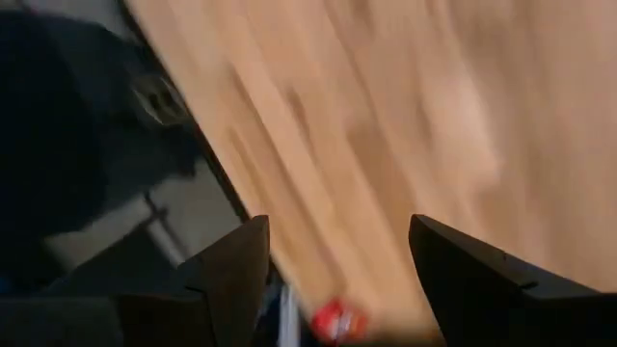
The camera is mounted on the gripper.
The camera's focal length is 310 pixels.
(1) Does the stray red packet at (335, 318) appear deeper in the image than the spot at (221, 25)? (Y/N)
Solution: Y
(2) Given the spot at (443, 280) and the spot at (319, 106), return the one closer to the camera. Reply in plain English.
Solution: Of the spot at (443, 280) and the spot at (319, 106), nearest the camera position is the spot at (443, 280).
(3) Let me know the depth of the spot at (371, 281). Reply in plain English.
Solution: From where the picture was taken, the spot at (371, 281) is about 41.5 centimeters away.
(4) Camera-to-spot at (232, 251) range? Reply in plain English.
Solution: Along the camera's viewing axis, the spot at (232, 251) is 7.5 centimeters out.
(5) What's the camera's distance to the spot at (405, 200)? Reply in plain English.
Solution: The distance from the camera to the spot at (405, 200) is 35.3 centimeters.
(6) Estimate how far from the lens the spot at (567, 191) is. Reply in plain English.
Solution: From the lens, the spot at (567, 191) is about 28.7 centimeters away.
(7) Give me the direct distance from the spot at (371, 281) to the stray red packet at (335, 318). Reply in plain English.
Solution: As the crow flies, the spot at (371, 281) to the stray red packet at (335, 318) is 9.0 centimeters.
